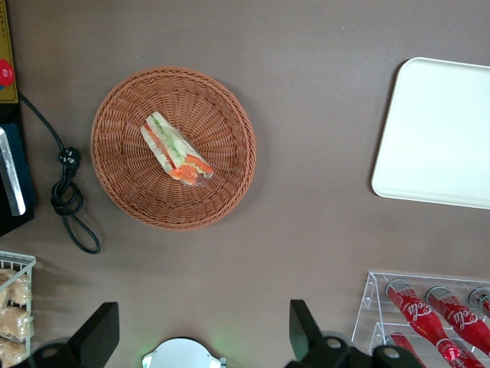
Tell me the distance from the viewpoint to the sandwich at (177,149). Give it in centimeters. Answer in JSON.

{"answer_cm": 47.3}

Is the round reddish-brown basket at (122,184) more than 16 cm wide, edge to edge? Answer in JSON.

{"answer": true}

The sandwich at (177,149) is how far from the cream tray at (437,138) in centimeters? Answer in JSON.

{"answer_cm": 49.4}

